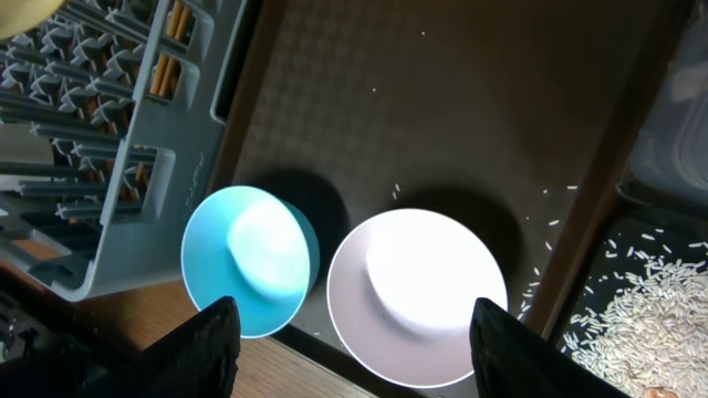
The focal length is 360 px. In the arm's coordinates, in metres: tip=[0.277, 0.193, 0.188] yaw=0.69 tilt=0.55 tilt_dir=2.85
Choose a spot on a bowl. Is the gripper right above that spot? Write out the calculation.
Bowl: pixel (414, 269)
Where the gripper would land: (430, 249)
Gap right in the picture ≈ -0.012 m
Gap up in the picture ≈ -0.015 m
Picture right, in the arm's axes = (cos(yaw), sin(yaw)) = (cos(0.69), sin(0.69)) = (0.771, 0.637)
Picture up, in the arm's axes = (-sin(yaw), cos(yaw)) = (-0.637, 0.771)
Move = gap right · picture right + gap up · picture up = -0.012 · (0.771, 0.637) + (-0.015) · (-0.637, 0.771) = (0.000, -0.019) m
Target = tip + move = (0.277, 0.193) + (0.000, -0.019) = (0.277, 0.174) m
Length of the move = √(0.000² + (-0.019)²) = 0.019 m
Lined up (within 0.02 m)? 0.019 < 0.02, so yes
